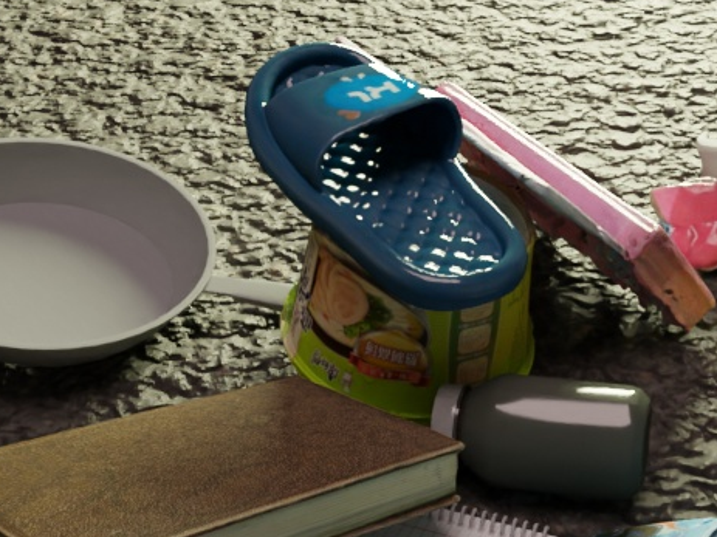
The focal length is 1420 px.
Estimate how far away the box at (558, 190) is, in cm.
85.3
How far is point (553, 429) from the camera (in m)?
0.702
